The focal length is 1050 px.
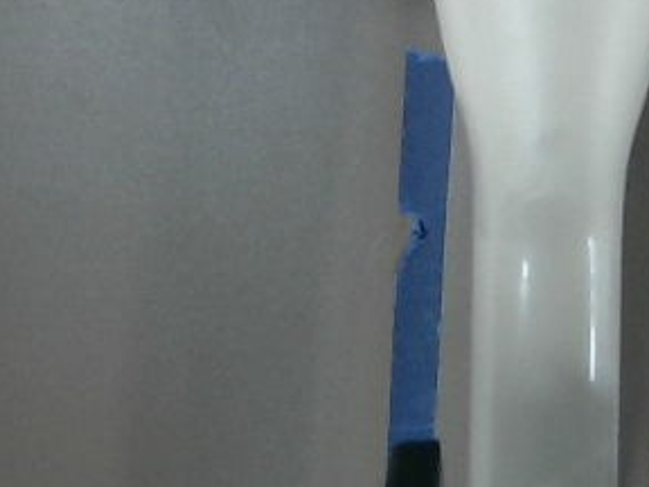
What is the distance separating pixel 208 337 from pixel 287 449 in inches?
1.21

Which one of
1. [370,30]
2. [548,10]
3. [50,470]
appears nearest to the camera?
[548,10]

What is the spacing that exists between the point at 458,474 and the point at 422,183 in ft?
0.218

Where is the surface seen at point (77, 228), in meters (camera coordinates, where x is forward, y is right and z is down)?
(0.225, -0.050, -0.003)

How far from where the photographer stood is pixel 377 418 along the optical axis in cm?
23.2

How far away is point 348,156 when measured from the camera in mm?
212

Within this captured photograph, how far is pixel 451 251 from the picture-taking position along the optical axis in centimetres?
21.7

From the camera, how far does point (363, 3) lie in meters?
0.201

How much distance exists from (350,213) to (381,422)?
0.158 feet

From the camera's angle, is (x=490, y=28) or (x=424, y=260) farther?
(x=424, y=260)

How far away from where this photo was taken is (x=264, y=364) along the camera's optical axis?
23.1 centimetres

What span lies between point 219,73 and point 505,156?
0.077m

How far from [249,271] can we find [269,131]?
30mm

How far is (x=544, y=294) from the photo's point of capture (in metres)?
0.154

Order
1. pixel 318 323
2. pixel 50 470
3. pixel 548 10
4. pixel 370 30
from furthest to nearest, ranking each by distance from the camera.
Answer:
pixel 50 470, pixel 318 323, pixel 370 30, pixel 548 10

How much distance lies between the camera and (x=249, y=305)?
0.742ft

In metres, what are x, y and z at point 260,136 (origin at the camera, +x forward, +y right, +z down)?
(0.213, -0.013, -0.022)

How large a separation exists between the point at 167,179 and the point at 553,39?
97 millimetres

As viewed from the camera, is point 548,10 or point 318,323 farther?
point 318,323

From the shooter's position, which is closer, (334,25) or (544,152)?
(544,152)

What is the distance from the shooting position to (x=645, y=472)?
227 mm

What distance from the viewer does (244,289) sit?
0.738 ft

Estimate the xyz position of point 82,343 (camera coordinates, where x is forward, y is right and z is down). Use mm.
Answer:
(234, -50, 21)
